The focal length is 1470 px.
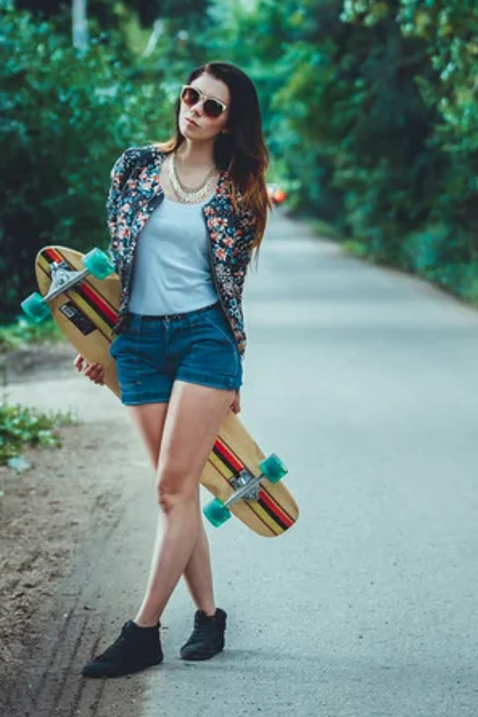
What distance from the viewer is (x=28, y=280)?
17313mm

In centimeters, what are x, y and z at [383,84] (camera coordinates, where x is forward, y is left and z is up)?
(3005, -298, 564)

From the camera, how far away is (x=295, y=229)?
6442 centimetres

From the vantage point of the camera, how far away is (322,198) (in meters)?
50.2

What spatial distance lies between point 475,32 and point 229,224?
49.1ft

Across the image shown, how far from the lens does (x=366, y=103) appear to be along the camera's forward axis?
30.9 meters

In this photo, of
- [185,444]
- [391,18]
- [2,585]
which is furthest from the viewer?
[391,18]

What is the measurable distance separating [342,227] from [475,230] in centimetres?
1962

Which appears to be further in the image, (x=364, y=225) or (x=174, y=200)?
(x=364, y=225)

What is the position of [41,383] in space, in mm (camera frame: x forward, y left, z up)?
(13110, 1761, -221)

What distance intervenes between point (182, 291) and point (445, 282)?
913 inches

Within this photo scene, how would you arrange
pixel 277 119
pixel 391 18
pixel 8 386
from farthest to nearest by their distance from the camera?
pixel 277 119 > pixel 391 18 > pixel 8 386

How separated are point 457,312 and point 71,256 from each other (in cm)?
1664

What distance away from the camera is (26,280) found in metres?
17.3

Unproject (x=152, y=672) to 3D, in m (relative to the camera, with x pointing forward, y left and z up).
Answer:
(4.92, 0.29, -1.05)

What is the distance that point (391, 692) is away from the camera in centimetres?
469

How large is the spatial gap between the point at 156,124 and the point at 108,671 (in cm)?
1596

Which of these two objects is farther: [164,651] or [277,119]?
[277,119]

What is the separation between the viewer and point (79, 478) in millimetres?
8679

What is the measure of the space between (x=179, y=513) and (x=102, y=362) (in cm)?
59

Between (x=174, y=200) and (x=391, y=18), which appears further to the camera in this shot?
(x=391, y=18)

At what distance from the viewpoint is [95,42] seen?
65.1 ft

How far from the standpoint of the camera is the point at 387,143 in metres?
31.7
